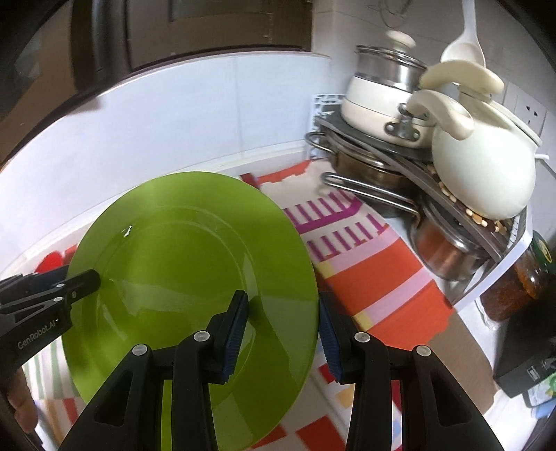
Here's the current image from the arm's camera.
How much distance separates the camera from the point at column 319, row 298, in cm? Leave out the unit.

10.9

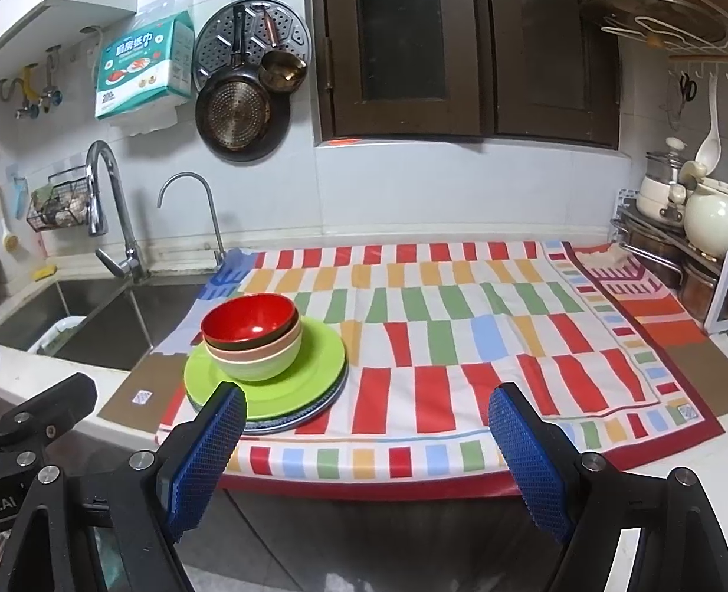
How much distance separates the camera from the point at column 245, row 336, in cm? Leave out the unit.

45.7

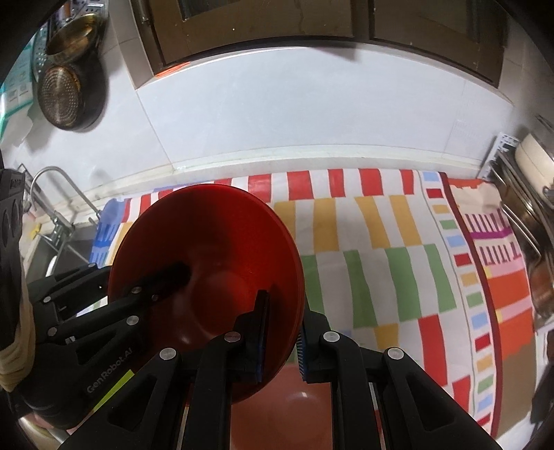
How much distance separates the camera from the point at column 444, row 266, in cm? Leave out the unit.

26.3

